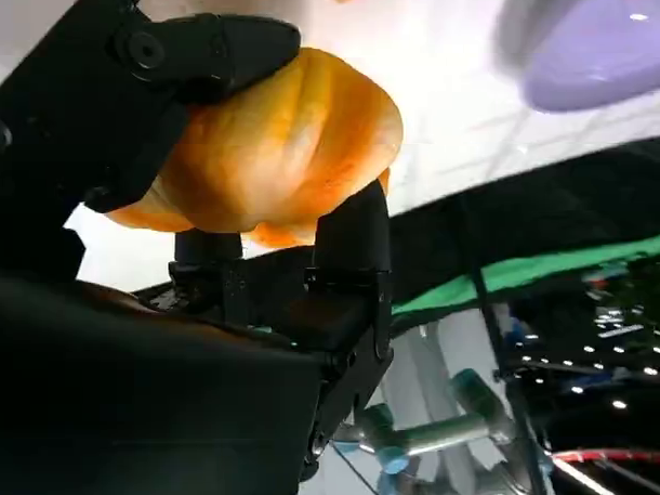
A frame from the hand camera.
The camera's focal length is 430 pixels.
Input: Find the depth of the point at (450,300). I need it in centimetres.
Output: 85.8 cm.
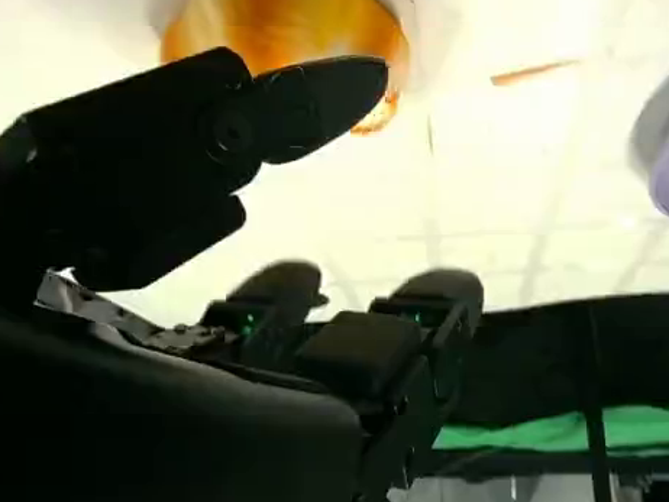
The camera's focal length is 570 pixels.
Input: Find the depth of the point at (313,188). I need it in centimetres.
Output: 39.3 cm.
